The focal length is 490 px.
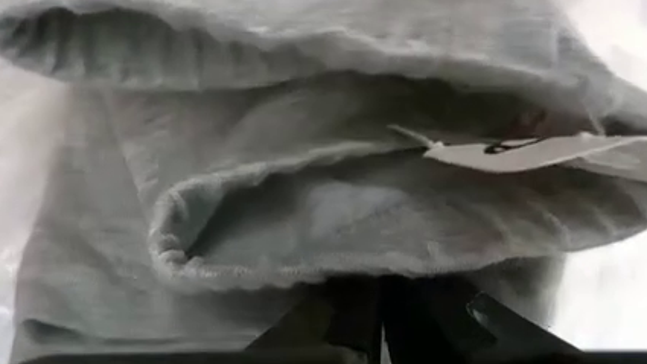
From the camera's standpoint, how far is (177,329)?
0.374ft

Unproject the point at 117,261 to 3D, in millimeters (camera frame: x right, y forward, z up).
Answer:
(-48, 117, -19)

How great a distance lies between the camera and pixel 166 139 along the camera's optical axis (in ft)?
0.411

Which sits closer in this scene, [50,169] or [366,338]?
[366,338]

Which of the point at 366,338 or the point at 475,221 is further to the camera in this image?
the point at 475,221

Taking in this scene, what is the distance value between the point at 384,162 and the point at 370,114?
1.3 centimetres

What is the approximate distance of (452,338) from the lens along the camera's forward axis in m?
0.061

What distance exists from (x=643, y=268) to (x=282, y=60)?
0.126m

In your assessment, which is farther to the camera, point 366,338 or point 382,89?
point 382,89

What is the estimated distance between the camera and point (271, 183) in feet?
0.390

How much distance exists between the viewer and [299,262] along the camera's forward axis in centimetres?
11.1

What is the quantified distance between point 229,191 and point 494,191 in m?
0.064

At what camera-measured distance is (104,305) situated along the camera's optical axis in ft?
0.371

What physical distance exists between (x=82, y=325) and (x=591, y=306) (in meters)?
0.135

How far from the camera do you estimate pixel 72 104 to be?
133 mm

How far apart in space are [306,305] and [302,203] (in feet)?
0.156

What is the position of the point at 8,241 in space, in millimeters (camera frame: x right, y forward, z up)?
(-74, 116, -14)

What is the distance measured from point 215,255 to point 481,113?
7.4 cm

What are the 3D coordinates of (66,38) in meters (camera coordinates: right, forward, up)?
(-0.061, 0.116, 0.034)

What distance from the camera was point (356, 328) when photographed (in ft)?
0.211

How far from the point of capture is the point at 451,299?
72mm
